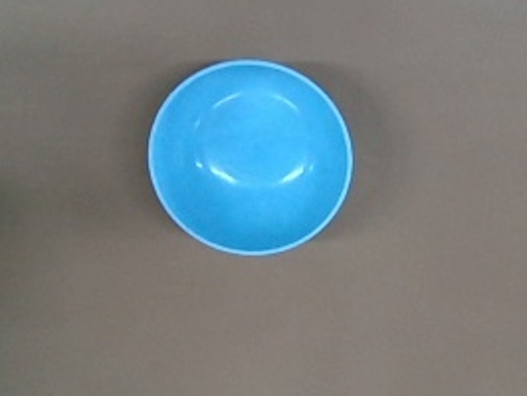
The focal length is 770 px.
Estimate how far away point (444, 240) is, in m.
0.587
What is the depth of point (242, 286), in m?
0.599
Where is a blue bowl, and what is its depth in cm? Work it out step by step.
Pixel: (250, 159)
Opposite edges: (149, 157), (351, 157)
Size in pixels = 351 - 149 = 202 px
True size: about 13.6 cm
Depth = focal length * true size / size in pixels = 770 * 13.6 / 202 = 51.8 cm
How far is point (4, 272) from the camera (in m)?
0.594
